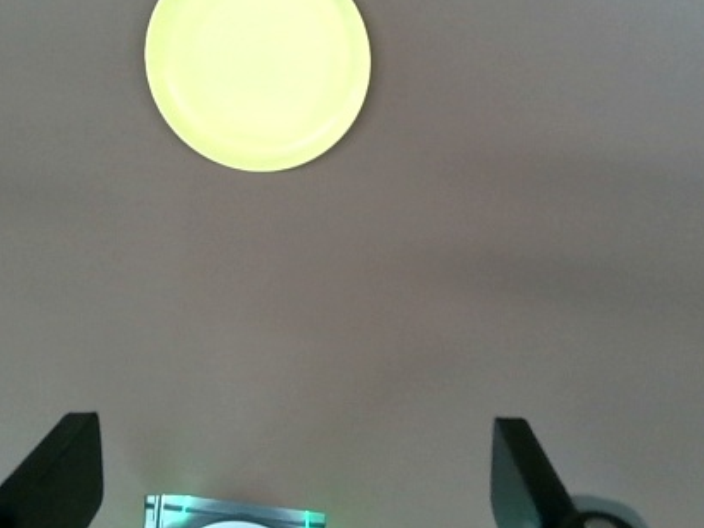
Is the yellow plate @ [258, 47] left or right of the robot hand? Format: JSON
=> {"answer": "left"}
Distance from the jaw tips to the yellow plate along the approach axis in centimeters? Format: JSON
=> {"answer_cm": 41.4}
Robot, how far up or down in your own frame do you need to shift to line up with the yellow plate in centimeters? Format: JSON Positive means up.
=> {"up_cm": 13.4}
